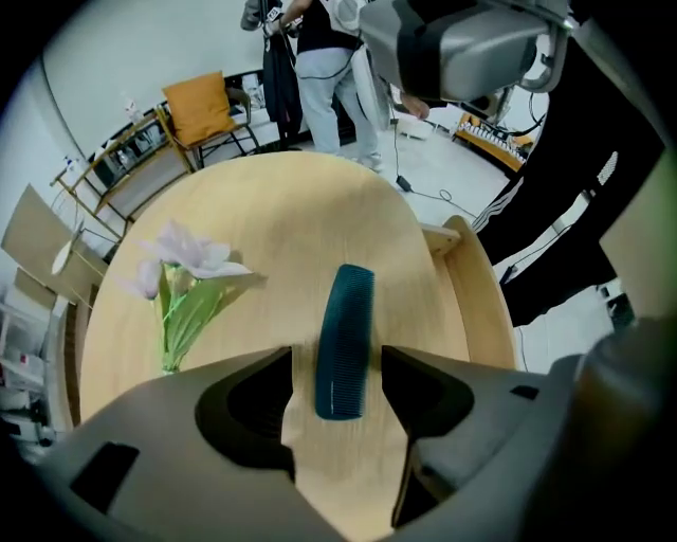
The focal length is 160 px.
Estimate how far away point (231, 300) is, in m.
0.123
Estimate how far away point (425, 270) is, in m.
0.144
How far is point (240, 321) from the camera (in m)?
0.116
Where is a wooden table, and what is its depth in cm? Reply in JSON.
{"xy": [276, 232], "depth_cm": 16.1}
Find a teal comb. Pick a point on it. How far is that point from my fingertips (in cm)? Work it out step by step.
Where the fingertips would meet: pixel (349, 344), depth ≈ 11.0 cm
Teal comb: pixel (346, 341), depth ≈ 10.9 cm
Ahead = object depth - fingertip depth = 10.9 - 11.0 = -0.1 cm
Right of the fingertips ≈ -0.2 cm
Down from the fingertips ≈ -0.3 cm
Distance = √(ahead² + right² + down²) = √((-0.1)² + (-0.2)² + (-0.3)²) = 0.4 cm
